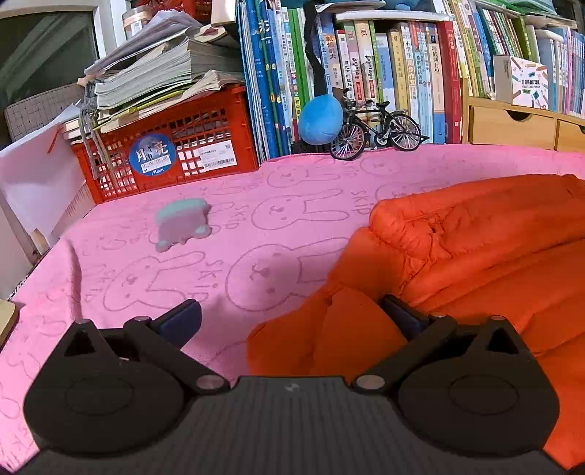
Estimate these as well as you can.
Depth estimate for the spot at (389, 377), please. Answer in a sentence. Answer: The estimated depth of the spot at (389, 377) from the camera is 61 millimetres.
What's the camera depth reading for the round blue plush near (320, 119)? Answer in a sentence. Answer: The depth of the round blue plush near (320, 119) is 359 millimetres.
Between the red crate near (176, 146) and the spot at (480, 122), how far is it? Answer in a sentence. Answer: The distance of the spot at (480, 122) from the red crate near (176, 146) is about 515 millimetres.
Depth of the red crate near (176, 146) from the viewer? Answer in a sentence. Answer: Relative to the camera, the red crate near (176, 146) sits at a depth of 406 millimetres.
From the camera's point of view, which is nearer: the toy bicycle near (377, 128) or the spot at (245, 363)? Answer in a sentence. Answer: Out of the toy bicycle near (377, 128) and the spot at (245, 363), closest to the camera is the spot at (245, 363).
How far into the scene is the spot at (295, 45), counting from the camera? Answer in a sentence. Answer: From the viewpoint of this photo, the spot at (295, 45) is 339 millimetres away.
